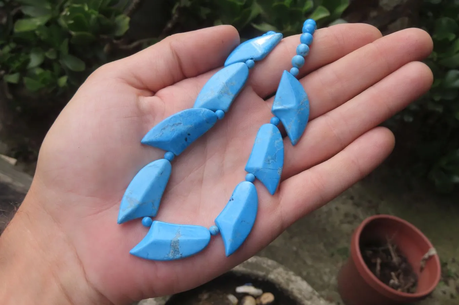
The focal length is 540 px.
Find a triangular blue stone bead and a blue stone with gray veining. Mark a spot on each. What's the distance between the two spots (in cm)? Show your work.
Triangular blue stone bead: at (291, 106), depth ≈ 25.1 cm
Blue stone with gray veining: at (172, 241), depth ≈ 23.2 cm
Gap across the image ≈ 8.0 cm
Depth gap = 25.1 - 23.2 = 1.9 cm
Distance = √(gap across the image² + depth gap²) = √(8.0² + 1.9²) = 8.2 cm
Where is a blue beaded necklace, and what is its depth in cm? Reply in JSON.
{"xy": [198, 125], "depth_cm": 24.9}
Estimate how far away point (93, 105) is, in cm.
23.8
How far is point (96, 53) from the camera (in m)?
0.316
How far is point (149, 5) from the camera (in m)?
0.330
